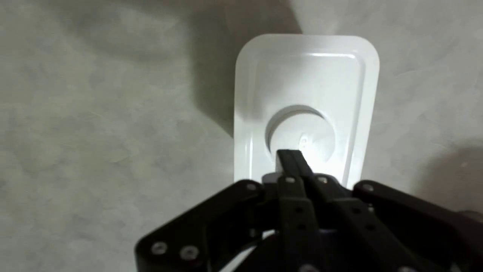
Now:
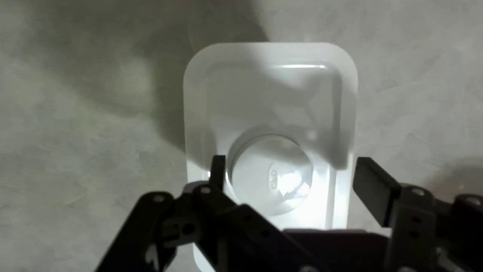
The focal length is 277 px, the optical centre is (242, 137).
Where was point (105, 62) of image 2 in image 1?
[150, 38]
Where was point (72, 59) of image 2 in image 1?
[121, 35]
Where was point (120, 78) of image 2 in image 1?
[163, 53]
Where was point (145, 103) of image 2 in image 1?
[183, 77]
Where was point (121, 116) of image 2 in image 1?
[162, 88]
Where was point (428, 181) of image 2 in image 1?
[435, 157]
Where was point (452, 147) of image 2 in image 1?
[459, 129]
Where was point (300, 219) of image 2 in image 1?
hidden
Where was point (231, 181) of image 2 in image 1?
[269, 148]
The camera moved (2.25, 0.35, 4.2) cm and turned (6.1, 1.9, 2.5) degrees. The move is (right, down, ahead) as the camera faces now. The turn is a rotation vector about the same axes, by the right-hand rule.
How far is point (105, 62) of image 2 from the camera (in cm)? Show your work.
In image 1: (150, 38)
Lens distortion: small
Corrected for the turn = (150, 38) rotated by (-6.1, -1.9, -2.5) degrees = (139, 73)
Disparity in x = 139 - 105 = 34 px
Pixels from centre = 139 - 242 = -103 px
Depth = (focal length * move right - pixels from centre * move ahead) / disparity = (277 * 2.25 - (-103) * 4.2) / 34 = (623.25 - (-432.6)) / 34 = 1055.85 / 34 = 31.1 cm
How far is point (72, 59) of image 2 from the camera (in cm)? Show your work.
In image 1: (121, 35)
Lens distortion: small
Corrected for the turn = (121, 35) rotated by (-6.1, -1.9, -2.5) degrees = (110, 71)
Disparity in x = 110 - 72 = 38 px
Pixels from centre = 110 - 242 = -132 px
Depth = (focal length * move right - pixels from centre * move ahead) / disparity = (277 * 2.25 - (-132) * 4.2) / 38 = (623.25 - (-554.4)) / 38 = 1177.65 / 38 = 31.0 cm
